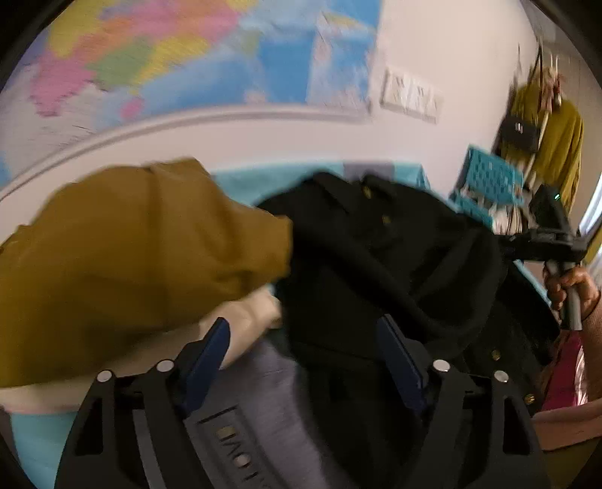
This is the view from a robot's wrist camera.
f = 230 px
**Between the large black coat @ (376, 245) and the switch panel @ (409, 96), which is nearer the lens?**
The large black coat

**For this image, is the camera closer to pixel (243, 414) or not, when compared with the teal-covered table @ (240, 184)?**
Yes

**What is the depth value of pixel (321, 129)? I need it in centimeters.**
~39.8cm

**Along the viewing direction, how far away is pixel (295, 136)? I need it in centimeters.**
~38.7cm

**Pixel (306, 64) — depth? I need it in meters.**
~0.284m

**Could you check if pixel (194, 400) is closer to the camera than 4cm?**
No

